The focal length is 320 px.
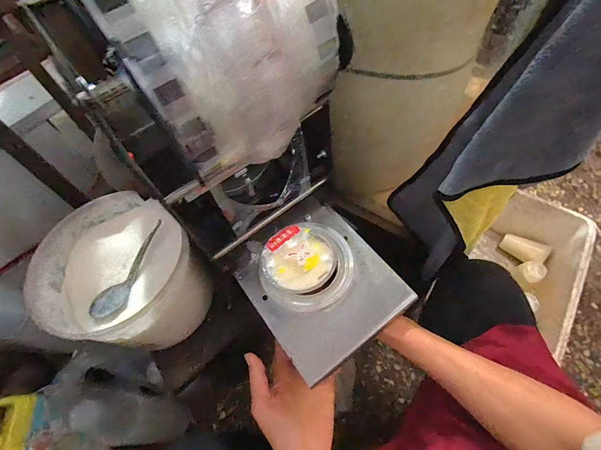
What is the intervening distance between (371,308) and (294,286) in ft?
0.349

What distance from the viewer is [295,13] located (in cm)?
19.1

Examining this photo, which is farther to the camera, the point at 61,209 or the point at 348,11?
the point at 61,209

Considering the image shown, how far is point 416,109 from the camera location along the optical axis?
0.608 meters

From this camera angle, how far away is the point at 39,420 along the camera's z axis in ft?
2.331

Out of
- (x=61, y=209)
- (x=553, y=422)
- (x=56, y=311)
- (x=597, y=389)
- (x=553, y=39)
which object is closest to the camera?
(x=553, y=39)

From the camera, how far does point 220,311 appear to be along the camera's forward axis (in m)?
0.547

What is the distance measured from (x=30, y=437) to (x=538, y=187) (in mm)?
1599

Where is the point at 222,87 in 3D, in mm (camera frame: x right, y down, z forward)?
(-46, -81, 187)

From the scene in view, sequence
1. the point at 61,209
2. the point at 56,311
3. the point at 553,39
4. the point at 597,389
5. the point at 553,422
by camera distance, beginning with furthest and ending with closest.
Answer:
the point at 597,389
the point at 61,209
the point at 56,311
the point at 553,422
the point at 553,39

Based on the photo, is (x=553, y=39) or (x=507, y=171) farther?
(x=507, y=171)

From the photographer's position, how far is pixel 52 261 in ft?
1.495

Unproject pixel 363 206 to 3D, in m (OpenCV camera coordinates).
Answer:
(0.140, -0.040, 0.701)

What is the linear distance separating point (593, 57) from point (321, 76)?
220 mm

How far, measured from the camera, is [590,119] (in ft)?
0.943

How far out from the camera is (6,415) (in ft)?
2.268

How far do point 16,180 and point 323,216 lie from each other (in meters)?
0.622

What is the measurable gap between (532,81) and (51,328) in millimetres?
583

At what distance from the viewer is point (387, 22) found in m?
0.436

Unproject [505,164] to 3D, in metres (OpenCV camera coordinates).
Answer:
(0.216, -0.064, 0.334)

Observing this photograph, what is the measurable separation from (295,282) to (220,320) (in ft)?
0.736

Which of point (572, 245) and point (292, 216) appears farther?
point (572, 245)

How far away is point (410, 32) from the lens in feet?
1.499
